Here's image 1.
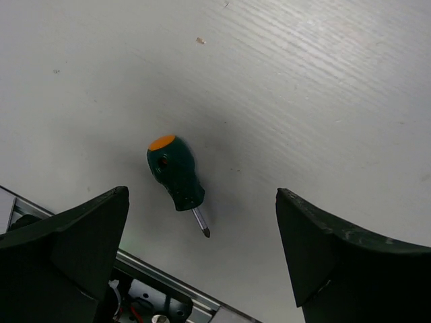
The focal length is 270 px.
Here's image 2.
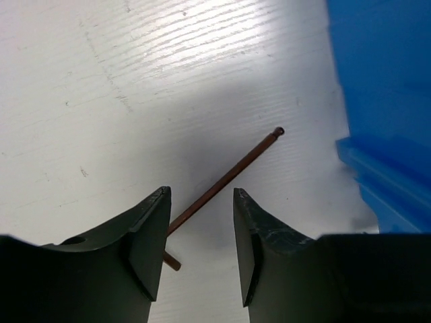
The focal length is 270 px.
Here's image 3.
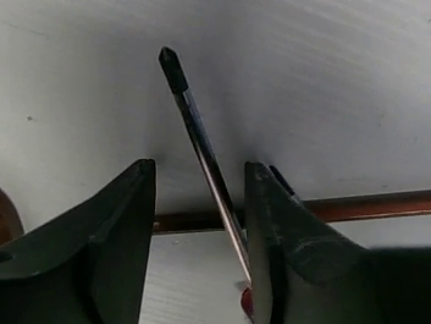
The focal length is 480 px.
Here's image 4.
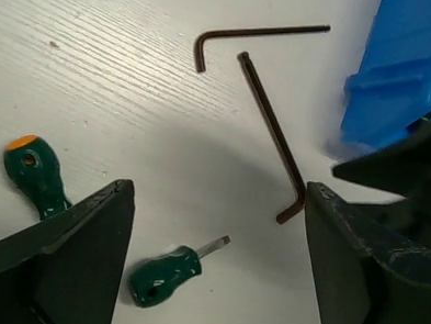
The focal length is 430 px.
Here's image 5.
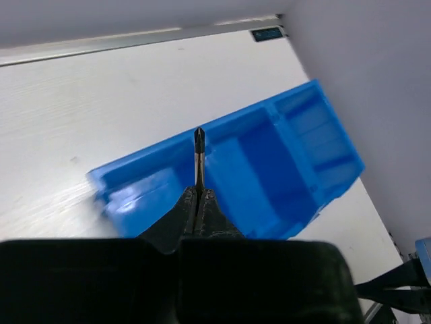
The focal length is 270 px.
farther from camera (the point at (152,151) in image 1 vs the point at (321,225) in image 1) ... The point at (152,151) in image 1
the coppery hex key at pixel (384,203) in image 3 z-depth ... 6.0 in
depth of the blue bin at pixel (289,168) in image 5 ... 18.0 in
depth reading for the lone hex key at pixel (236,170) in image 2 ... 7.7 in
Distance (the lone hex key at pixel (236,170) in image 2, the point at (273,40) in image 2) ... 3.6 in
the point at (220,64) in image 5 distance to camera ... 22.5 in
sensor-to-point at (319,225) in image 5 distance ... 22.6 in
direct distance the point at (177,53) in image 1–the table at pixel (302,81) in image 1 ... 3.7 in
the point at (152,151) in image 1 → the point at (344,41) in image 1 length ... 6.1 in
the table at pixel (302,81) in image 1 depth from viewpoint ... 7.5 in
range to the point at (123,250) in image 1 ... 10.4 in
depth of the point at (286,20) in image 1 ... 7.1 in
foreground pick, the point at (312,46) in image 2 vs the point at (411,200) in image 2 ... The point at (411,200) in image 2
